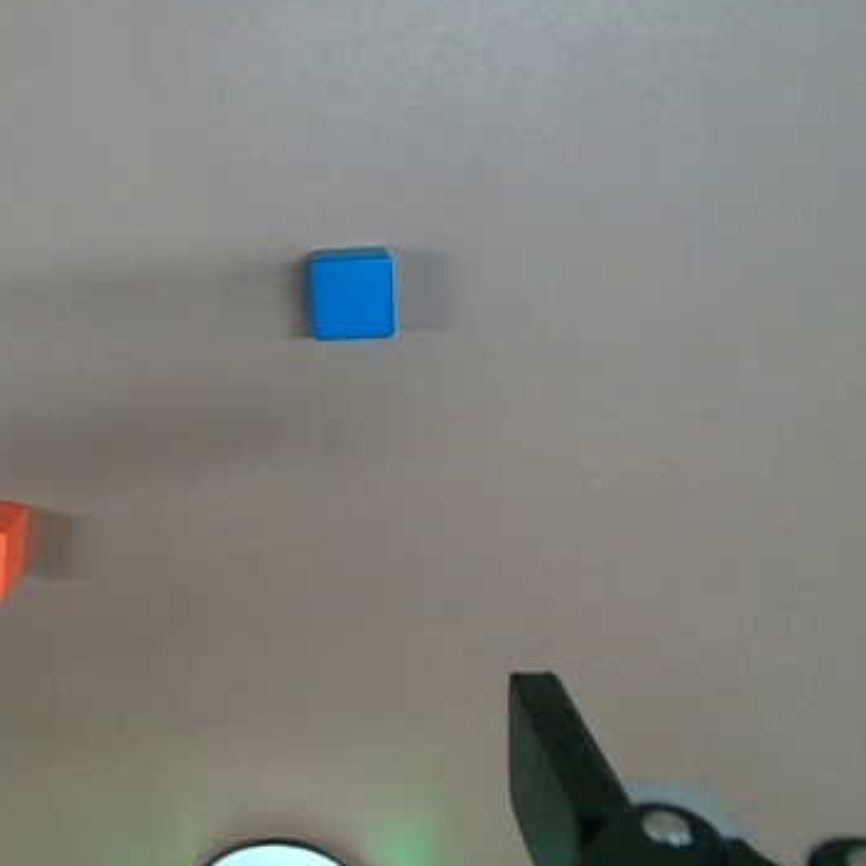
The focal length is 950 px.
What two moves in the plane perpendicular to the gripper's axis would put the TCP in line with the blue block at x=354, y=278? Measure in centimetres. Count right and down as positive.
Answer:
(5.2, -5.2)
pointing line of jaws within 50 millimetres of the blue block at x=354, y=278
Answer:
nope
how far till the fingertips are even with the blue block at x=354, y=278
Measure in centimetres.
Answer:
41.6
